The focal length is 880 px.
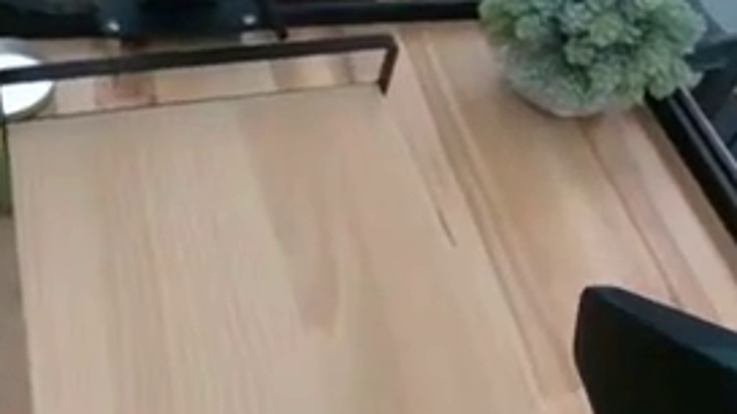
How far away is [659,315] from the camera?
102 millimetres

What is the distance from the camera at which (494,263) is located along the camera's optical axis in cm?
61.0

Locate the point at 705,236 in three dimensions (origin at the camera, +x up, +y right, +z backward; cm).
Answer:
(-2.0, 23.1, -66.6)

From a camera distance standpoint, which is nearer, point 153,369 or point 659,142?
point 153,369

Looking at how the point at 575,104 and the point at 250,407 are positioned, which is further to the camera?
the point at 575,104

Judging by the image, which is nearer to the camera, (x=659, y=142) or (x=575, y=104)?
(x=575, y=104)

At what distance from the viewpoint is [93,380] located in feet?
1.111

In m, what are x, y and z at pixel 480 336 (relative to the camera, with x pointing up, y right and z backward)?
(-0.055, 0.046, -0.392)

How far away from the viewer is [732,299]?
63.3cm

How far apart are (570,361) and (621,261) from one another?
96 mm

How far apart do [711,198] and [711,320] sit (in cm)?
10.9

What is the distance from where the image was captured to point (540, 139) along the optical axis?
0.695m

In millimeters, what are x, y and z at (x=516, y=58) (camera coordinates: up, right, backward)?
(108, 103, -657)

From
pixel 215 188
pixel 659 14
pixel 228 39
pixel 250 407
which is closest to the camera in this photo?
pixel 250 407

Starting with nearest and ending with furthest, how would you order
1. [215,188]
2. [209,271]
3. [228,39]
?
[209,271] → [215,188] → [228,39]

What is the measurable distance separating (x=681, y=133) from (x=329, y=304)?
0.428 meters

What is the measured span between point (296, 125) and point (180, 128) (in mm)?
60

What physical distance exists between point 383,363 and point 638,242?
1.085ft

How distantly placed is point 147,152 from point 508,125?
0.352 m

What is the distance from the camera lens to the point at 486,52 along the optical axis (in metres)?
0.749

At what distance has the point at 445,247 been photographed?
419mm

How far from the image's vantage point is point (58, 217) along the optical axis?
0.383 metres

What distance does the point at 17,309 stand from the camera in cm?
50.8
